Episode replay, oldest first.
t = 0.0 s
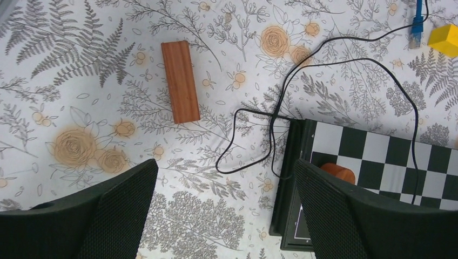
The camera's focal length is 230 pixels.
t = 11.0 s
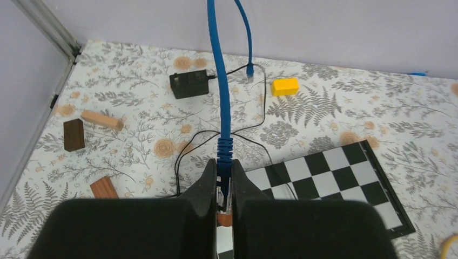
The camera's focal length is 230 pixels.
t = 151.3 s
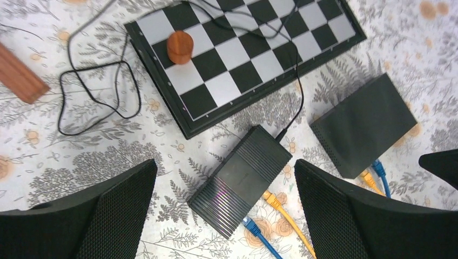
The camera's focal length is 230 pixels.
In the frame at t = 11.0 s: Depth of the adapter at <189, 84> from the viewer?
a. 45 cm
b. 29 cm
a. 45 cm
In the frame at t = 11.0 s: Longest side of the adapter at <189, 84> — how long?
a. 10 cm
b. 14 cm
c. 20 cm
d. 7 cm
d. 7 cm
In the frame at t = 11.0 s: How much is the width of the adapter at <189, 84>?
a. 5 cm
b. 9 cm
a. 5 cm
